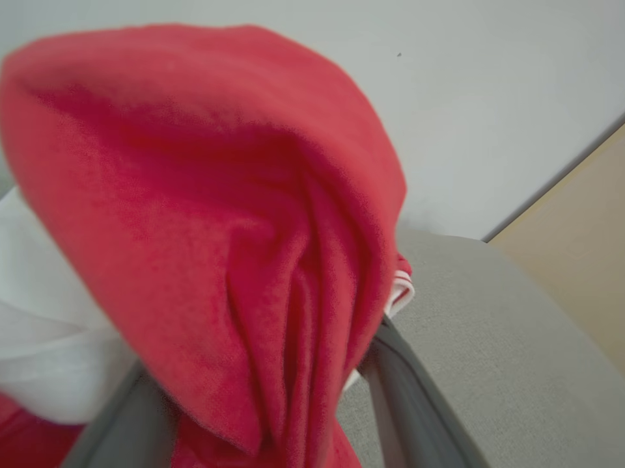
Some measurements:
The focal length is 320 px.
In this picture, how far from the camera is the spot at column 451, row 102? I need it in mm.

around 504 millimeters

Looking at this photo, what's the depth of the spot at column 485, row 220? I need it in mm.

around 820 millimeters

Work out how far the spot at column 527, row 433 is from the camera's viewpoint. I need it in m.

around 0.259 meters

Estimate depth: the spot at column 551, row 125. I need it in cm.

around 65.3 centimeters

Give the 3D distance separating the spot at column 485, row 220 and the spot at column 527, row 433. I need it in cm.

around 64.1 centimeters

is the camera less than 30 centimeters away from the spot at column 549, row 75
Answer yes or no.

no

